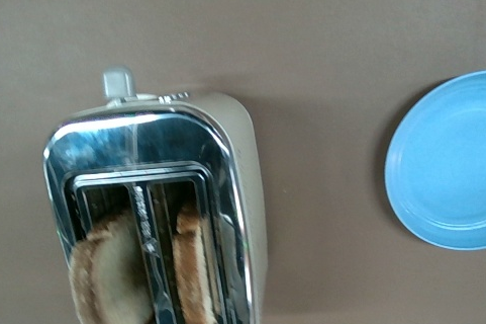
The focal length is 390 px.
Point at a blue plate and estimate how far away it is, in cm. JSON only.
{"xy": [478, 163], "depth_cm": 43.7}
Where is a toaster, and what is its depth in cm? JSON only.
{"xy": [131, 154], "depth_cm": 28.5}
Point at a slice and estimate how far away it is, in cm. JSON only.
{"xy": [111, 296], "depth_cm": 29.8}
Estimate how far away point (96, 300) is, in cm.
28.1
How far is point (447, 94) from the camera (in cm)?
41.1
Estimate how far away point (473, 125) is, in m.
0.424
